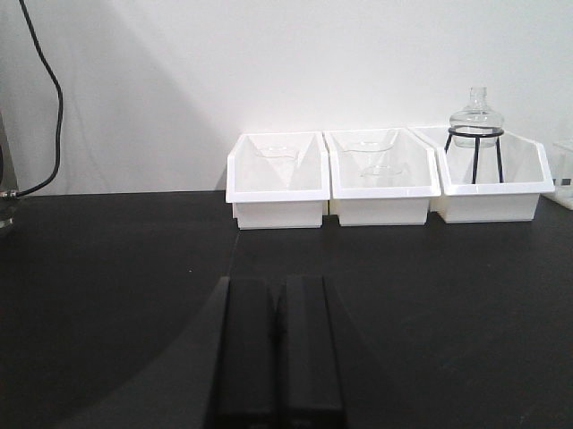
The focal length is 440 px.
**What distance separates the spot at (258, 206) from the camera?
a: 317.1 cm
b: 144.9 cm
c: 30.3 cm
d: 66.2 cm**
d

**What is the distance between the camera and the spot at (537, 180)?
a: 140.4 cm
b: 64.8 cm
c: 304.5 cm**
b

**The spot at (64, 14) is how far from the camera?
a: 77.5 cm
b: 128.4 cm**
a

